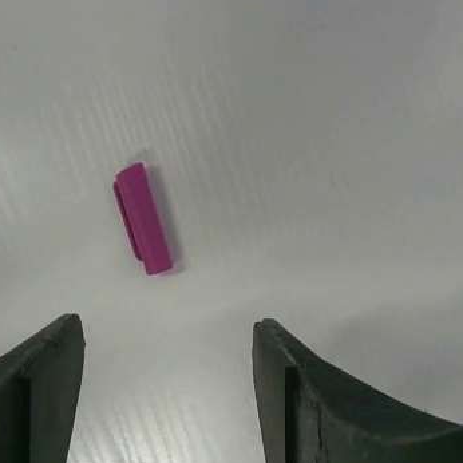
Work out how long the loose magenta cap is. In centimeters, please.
4.2 cm
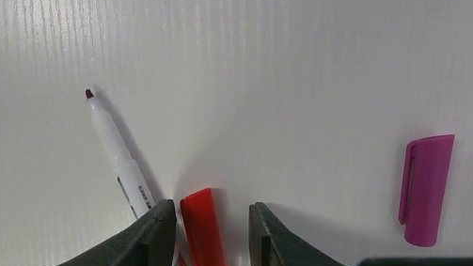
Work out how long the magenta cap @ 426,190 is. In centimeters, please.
4.1 cm
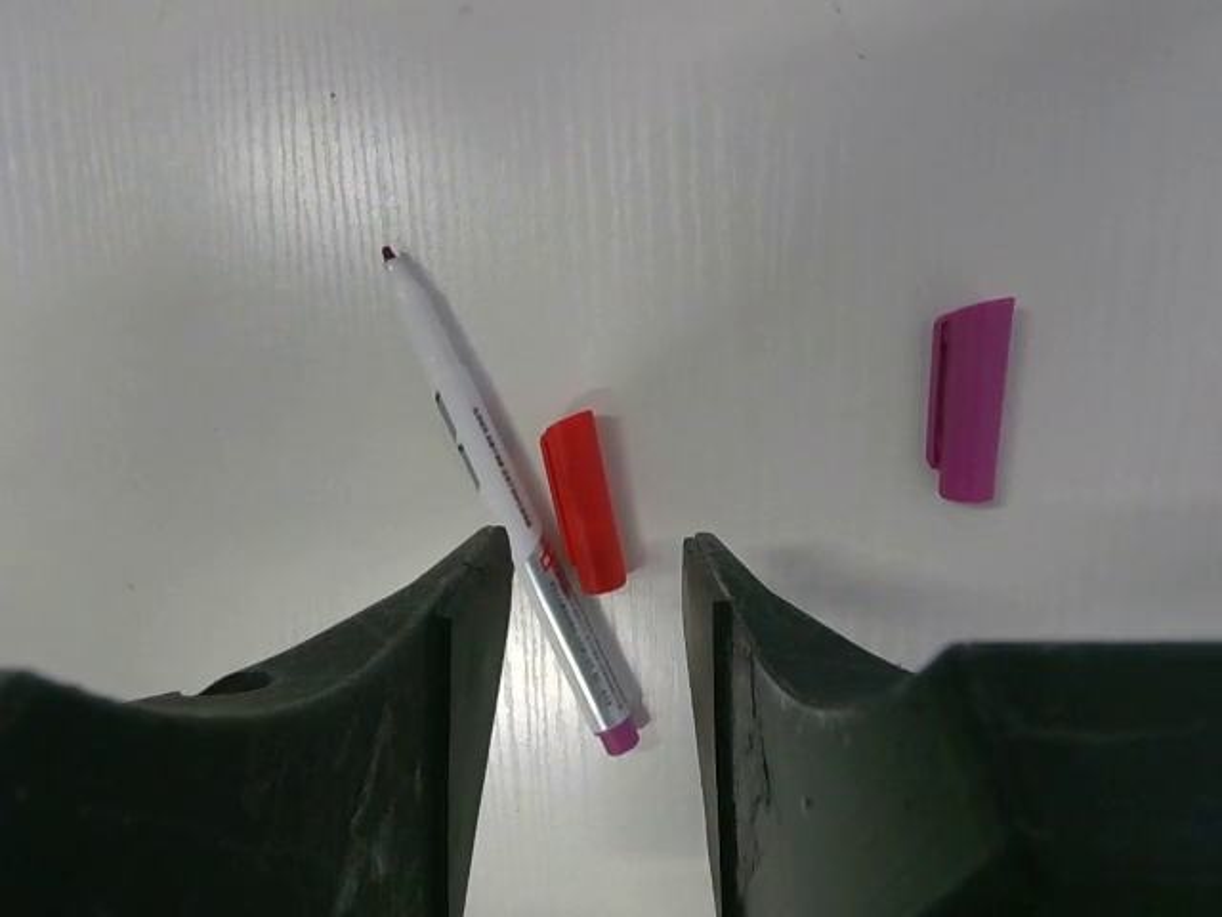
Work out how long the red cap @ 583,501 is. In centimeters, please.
4.1 cm
